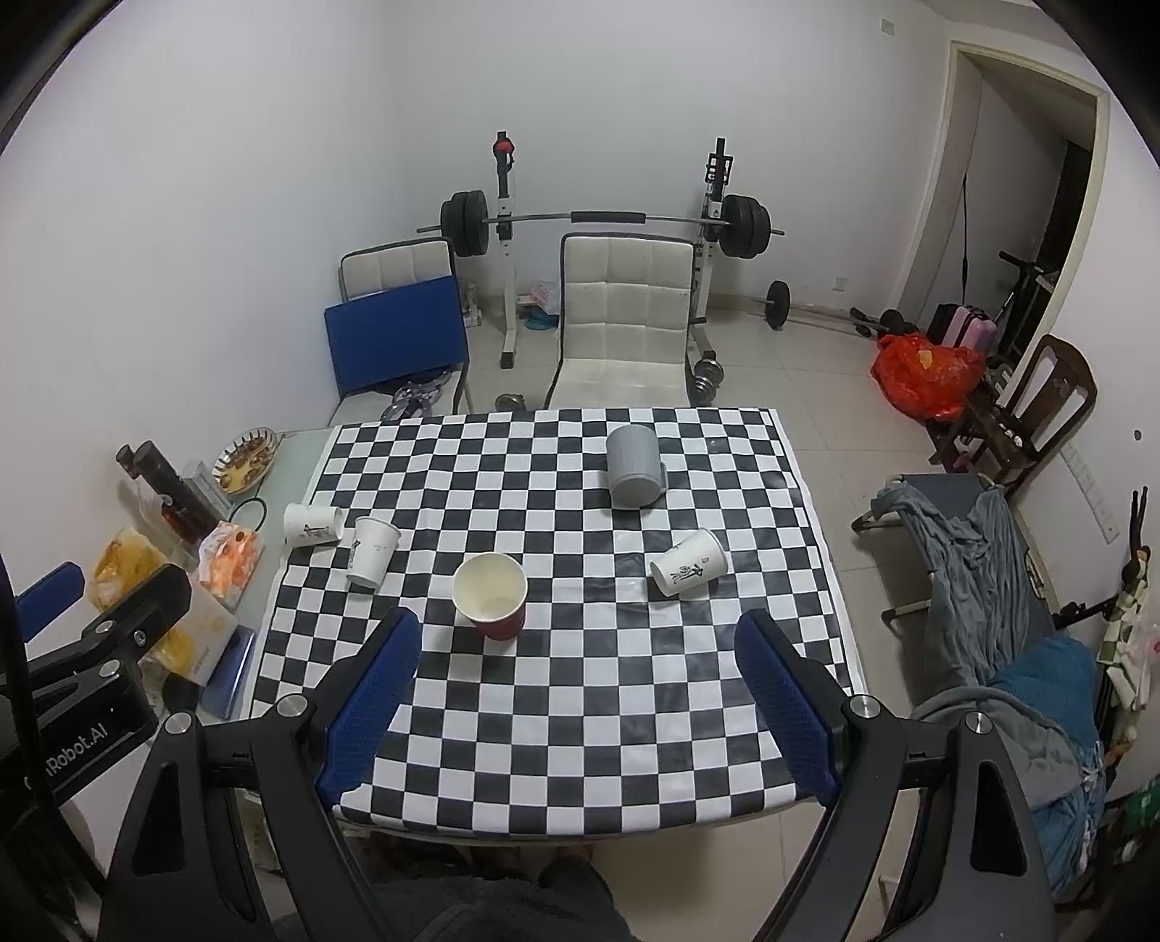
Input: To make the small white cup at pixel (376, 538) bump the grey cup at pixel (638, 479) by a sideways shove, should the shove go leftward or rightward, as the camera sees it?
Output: rightward
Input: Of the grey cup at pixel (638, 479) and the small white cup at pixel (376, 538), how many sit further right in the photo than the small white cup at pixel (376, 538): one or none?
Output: one
